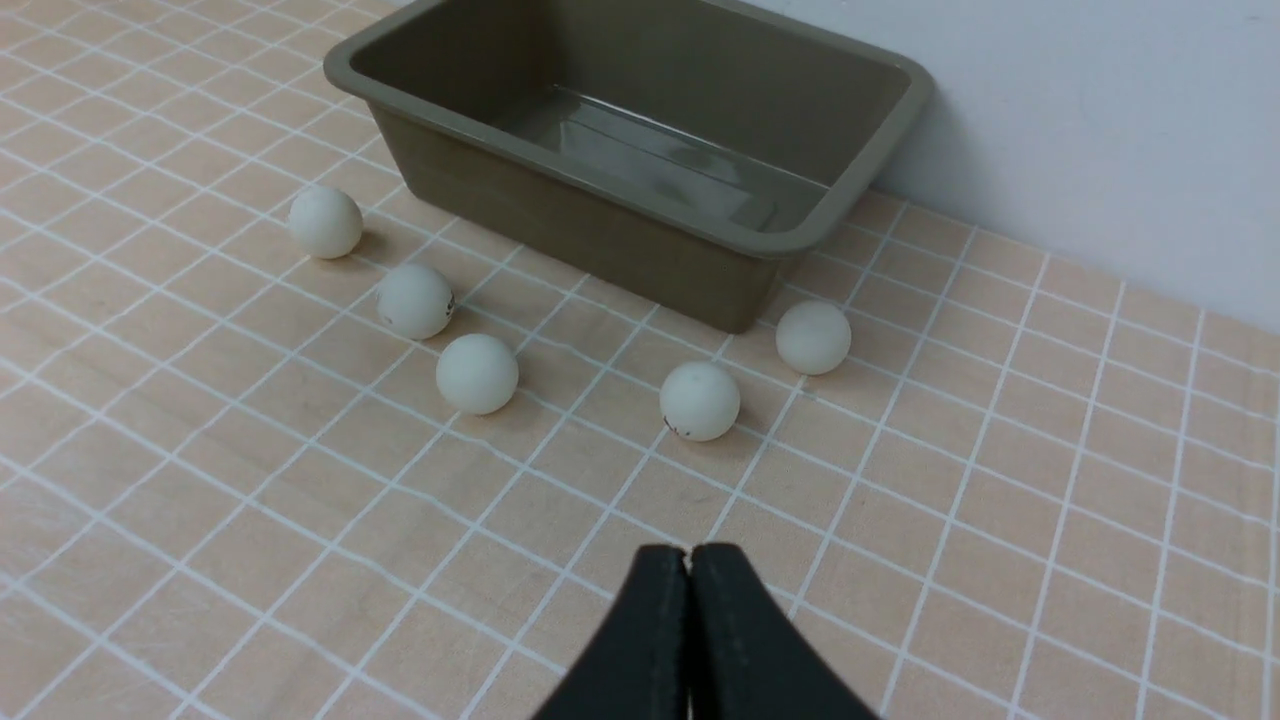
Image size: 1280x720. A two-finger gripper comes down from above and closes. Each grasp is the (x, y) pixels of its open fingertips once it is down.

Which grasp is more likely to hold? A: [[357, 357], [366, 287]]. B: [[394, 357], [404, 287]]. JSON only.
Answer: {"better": "B", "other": "slips"}

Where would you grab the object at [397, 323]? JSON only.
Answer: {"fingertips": [[354, 314], [484, 323]]}

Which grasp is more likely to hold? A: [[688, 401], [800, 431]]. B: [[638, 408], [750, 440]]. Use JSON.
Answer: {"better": "B", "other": "finger_hits_object"}

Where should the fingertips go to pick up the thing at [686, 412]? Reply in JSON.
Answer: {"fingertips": [[649, 396], [747, 440]]}

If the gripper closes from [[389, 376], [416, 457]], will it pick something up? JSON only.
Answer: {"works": false, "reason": "misses"}

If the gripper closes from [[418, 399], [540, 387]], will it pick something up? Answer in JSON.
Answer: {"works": true}

